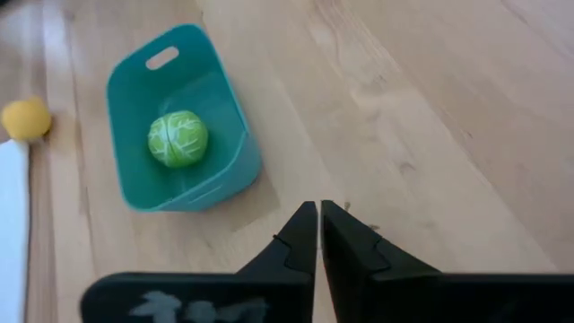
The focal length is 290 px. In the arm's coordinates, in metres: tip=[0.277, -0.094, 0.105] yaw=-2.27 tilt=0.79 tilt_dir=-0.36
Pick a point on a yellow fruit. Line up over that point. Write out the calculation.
Yellow fruit: pixel (27, 117)
Where the gripper would land: (350, 240)
Offset right in the image ≈ -0.327 m
Offset up in the image ≈ 0.130 m
Image right, in the arm's axes = (cos(yaw), sin(yaw)) = (cos(-2.27), sin(-2.27)) = (-0.644, -0.765)
Image up, in the arm's axes = (-sin(yaw), cos(yaw)) = (0.765, -0.644)
Move = offset right × image right + offset up × image up = -0.327 × (-0.644, -0.765) + 0.130 × (0.765, -0.644) = (0.310, 0.166) m
Goal = tip + move = (0.277, -0.094) + (0.310, 0.166) = (0.587, 0.072) m
Distance to move = √(0.310² + 0.166²) = 0.352 m
Lined up to begin with (within 0.02 m)? 0.352 ≥ 0.02, so no
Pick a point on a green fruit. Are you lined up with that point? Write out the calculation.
Green fruit: pixel (178, 130)
Where the gripper would land: (350, 240)
Offset right in the image ≈ -0.126 m
Offset up in the image ≈ 0.085 m
Image right, in the arm's axes = (cos(yaw), sin(yaw)) = (cos(-2.27), sin(-2.27)) = (-0.644, -0.765)
Image up, in the arm's axes = (-sin(yaw), cos(yaw)) = (0.765, -0.644)
Move = offset right × image right + offset up × image up = -0.126 × (-0.644, -0.765) + 0.085 × (0.765, -0.644) = (0.146, 0.042) m
Goal = tip + move = (0.277, -0.094) + (0.146, 0.042) = (0.423, -0.052) m
Distance to move = √(0.146² + 0.042²) = 0.152 m
Lined up (within 0.02 m)? 0.152 ≥ 0.02, so no
